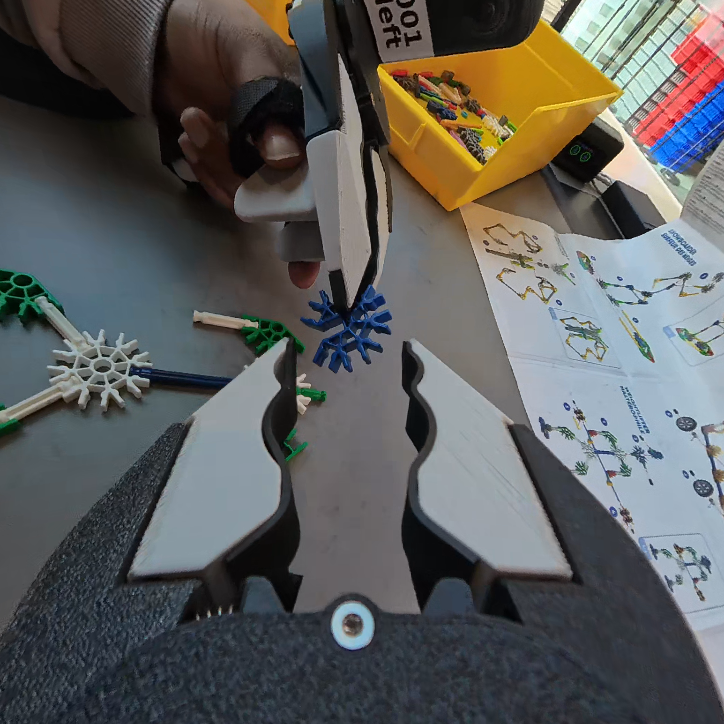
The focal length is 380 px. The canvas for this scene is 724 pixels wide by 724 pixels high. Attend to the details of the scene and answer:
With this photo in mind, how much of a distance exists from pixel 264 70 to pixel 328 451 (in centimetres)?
17.7

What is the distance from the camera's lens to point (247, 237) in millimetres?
245

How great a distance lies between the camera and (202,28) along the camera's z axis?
0.181m

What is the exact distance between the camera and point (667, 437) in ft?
1.059

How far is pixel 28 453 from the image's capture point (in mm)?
139

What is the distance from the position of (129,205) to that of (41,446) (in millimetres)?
145

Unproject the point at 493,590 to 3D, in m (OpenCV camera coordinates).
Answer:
(0.022, 0.038, 0.061)

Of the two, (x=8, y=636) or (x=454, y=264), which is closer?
(x=8, y=636)

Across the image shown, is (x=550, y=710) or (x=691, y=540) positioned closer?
(x=550, y=710)

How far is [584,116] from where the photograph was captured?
42.0cm

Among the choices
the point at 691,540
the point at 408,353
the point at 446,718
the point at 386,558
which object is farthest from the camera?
the point at 691,540

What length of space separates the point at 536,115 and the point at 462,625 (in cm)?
34.2

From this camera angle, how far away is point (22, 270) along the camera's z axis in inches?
6.87

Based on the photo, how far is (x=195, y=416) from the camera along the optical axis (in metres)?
0.095

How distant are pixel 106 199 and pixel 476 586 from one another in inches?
10.16

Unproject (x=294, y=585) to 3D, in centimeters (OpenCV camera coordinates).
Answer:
(-2.9, 9.4, 15.2)

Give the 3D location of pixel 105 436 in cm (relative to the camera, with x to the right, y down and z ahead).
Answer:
(-10.7, 3.1, 15.3)

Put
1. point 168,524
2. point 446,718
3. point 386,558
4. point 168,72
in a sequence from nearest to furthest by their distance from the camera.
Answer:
1. point 446,718
2. point 168,524
3. point 386,558
4. point 168,72

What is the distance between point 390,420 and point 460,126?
397 millimetres

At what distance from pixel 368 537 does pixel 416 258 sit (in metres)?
0.216

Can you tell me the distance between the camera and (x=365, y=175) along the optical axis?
7.32 inches

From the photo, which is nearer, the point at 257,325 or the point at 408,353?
the point at 408,353

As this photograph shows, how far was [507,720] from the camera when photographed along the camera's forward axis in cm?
4.2
